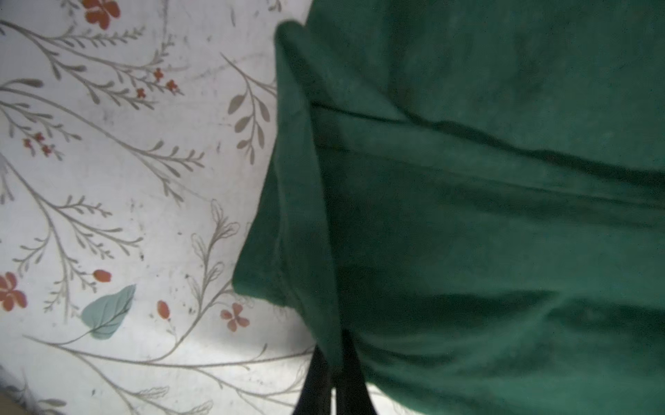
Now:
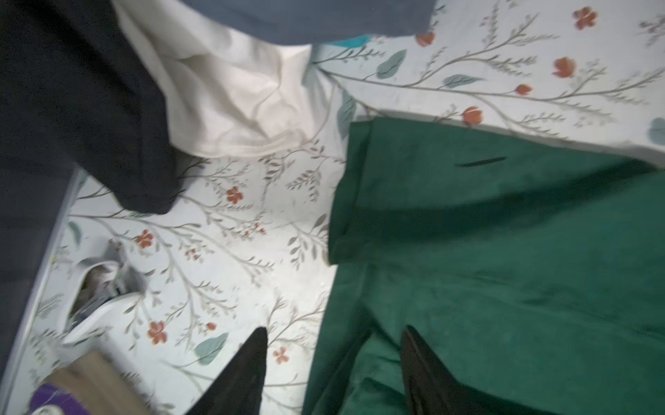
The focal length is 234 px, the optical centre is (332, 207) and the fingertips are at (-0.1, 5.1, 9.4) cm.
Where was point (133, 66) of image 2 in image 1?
out of view
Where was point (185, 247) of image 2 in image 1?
[21, 130]
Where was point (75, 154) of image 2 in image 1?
out of view
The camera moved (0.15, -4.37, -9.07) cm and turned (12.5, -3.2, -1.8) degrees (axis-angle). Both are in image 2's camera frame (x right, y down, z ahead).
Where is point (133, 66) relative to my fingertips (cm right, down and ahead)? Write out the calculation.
Match in image 1: out of view, so can't triangulate
Depth by eye ≈ 13.4 cm
Right of the camera ≈ -11.5 cm
Down from the camera ≈ -7.6 cm
From the fingertips = (right, down, depth) - fingertips = (-11.5, -7.6, 13.4) - (-0.1, 5.1, 9.4) = (-11.4, -12.7, 4.0) cm
Between the fingers? no
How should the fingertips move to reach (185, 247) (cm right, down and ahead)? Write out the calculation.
Match in image 1: (21, 130)
Lens distortion: small
Without the rotation = (21, 130) rotated by (-12.5, 3.2, 1.8) degrees = (69, 178)
Shift in x = 69 - 185 = -116 px
Pixels from centre = 69 - 332 = -263 px
Depth = (focal length · move right - pixels from centre · move ahead) / shift = (234 · 0.15 - (-263) · (-9.07)) / (-116) = (35.1 - 2385.41) / (-116) = -2350.31 / (-116) = 20.3 cm
Right of the camera ≈ -12.8 cm
Down from the camera ≈ 3.2 cm
From the fingertips = (right, down, depth) - fingertips = (-12.8, 3.2, 20.3) - (-0.1, 5.1, 9.4) = (-12.7, -1.9, 10.9) cm
Between the fingers? no
